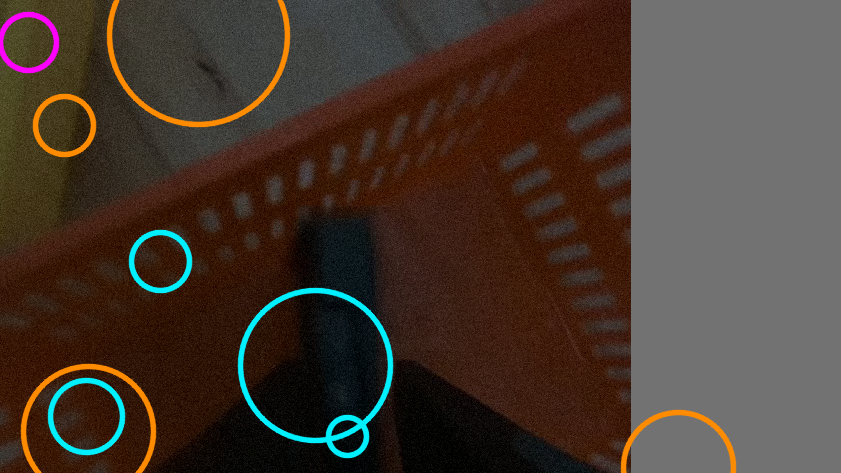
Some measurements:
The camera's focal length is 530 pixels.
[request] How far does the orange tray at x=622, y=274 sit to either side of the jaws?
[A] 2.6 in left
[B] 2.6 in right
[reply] [B]
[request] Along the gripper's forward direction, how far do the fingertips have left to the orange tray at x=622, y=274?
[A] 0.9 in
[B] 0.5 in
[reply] [A]
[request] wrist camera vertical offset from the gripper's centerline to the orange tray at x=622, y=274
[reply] 0.6 in up.
